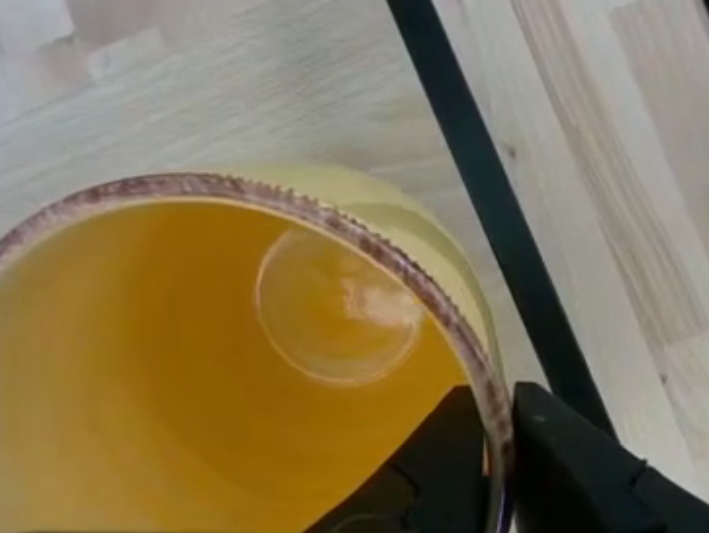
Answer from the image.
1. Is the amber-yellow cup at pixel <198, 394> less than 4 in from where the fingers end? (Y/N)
Y
